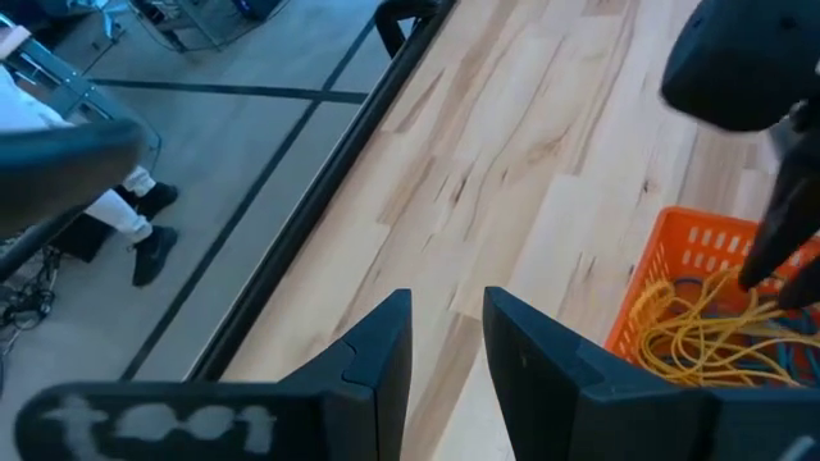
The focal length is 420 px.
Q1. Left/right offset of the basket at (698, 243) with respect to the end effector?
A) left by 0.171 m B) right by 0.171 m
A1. B

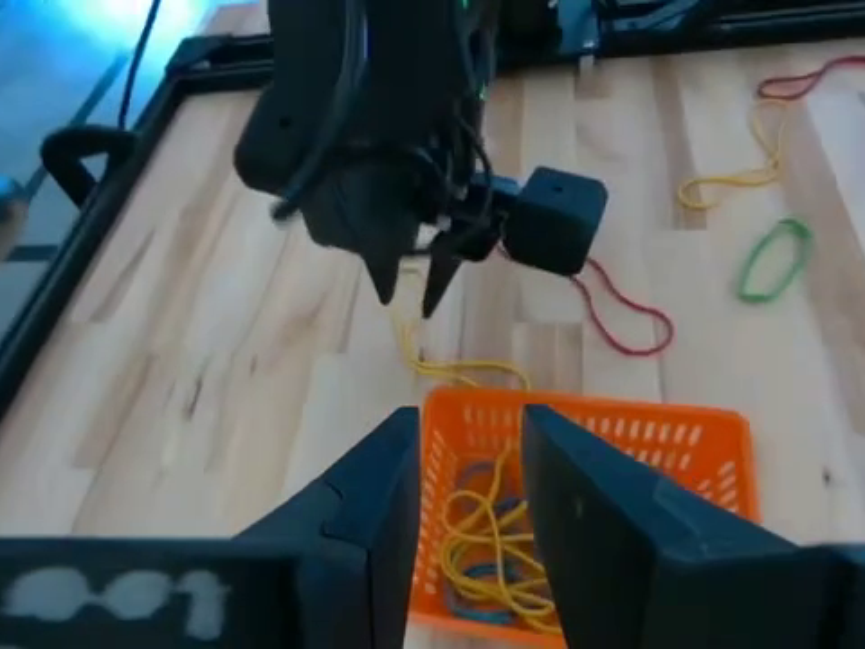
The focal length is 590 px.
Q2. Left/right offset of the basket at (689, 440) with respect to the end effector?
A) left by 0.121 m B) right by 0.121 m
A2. B

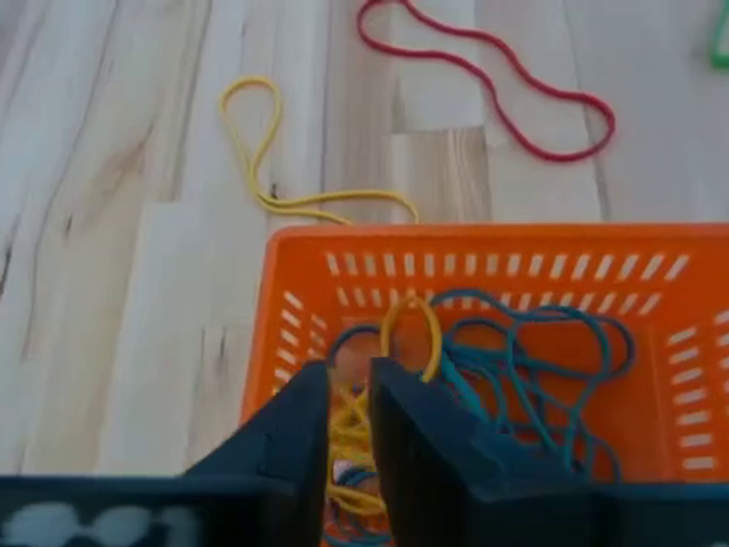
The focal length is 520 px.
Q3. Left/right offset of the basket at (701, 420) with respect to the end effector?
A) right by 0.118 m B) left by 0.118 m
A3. A

